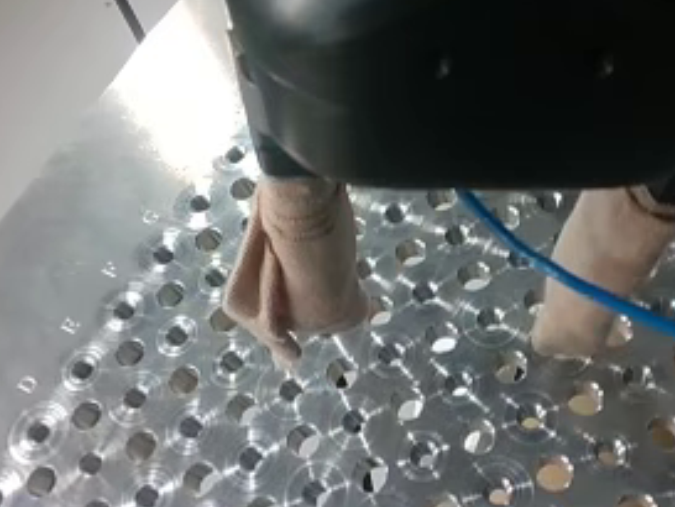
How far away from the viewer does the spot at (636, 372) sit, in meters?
Its depth is about 0.18 m.
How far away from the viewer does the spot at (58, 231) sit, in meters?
Its depth is about 0.25 m.
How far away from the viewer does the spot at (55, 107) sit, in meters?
Its depth is about 1.34 m.
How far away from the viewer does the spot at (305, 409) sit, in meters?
Its depth is about 0.20 m.
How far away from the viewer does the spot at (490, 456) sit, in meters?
Its depth is about 0.18 m.
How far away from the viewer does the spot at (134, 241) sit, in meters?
Its depth is about 0.24 m.
